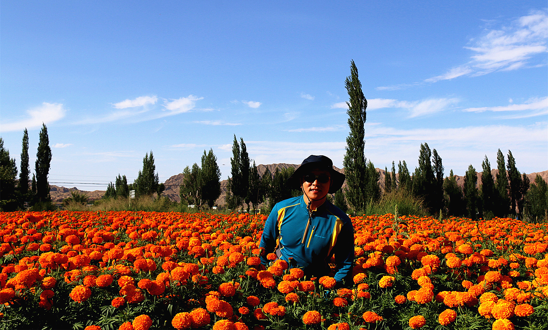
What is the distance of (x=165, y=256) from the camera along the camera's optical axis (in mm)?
2252

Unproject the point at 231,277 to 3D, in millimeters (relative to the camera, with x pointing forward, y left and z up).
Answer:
(2031, 257, -685)

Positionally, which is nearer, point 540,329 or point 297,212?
point 540,329

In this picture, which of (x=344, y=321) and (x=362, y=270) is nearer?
(x=344, y=321)

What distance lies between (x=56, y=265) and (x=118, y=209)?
31.3ft

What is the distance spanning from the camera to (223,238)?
2.98m

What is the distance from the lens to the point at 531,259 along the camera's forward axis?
2.32m

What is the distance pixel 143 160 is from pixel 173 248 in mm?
46593

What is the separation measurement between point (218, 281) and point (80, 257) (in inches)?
33.4

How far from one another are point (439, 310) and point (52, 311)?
6.65 feet

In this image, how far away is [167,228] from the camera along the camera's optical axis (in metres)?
3.81

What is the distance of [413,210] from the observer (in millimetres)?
9609

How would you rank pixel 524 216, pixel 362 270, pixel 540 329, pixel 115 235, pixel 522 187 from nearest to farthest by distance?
pixel 540 329
pixel 362 270
pixel 115 235
pixel 524 216
pixel 522 187

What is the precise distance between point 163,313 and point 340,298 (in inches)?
36.4

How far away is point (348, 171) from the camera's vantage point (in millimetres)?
16172

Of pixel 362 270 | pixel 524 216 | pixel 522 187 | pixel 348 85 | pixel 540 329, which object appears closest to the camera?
pixel 540 329

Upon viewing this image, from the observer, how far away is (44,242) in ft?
9.53

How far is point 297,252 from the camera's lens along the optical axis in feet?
8.07

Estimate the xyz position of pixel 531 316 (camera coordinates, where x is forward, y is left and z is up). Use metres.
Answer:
(1.76, -1.35, -0.79)

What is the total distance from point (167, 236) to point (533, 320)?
2.94 meters

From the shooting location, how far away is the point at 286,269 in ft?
7.14

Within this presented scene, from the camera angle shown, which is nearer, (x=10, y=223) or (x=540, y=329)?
(x=540, y=329)

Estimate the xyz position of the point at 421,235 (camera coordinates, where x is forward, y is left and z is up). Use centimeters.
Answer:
(322, -142, -68)
